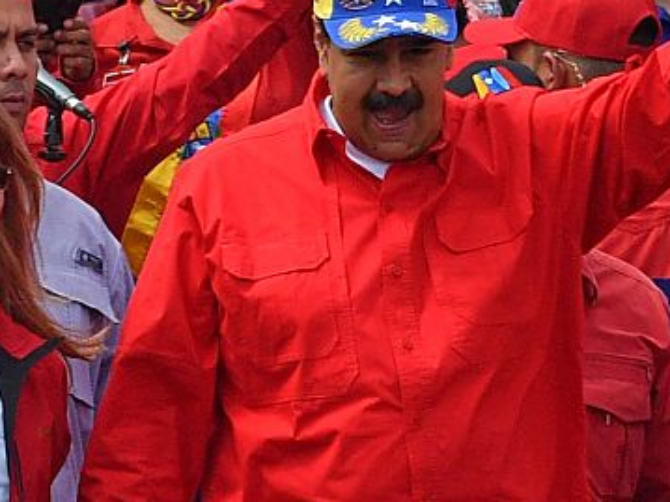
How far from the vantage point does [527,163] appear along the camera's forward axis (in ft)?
32.7

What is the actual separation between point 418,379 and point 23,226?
1.35m

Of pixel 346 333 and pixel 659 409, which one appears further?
pixel 659 409

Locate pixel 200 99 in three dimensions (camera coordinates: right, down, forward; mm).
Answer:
(-316, -355, 12126)

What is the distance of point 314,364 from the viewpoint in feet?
31.5

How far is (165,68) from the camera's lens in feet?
40.1

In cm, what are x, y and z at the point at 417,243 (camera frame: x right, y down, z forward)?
(15, -1, 972)

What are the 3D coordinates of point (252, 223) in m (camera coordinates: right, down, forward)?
(-0.16, -0.05, 9.89)

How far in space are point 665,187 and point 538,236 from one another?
26 centimetres

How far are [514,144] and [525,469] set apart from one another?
2.37ft

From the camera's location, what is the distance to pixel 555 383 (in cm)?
992

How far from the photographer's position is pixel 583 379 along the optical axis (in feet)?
35.0

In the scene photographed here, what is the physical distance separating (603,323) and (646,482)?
393 mm

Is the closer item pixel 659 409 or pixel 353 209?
pixel 353 209

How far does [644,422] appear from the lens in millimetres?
11559

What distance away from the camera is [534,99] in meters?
10.2

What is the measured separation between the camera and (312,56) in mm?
13435

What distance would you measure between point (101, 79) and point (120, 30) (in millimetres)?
185

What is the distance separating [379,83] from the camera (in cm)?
989

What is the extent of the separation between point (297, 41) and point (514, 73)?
944mm

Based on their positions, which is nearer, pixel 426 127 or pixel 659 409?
pixel 426 127
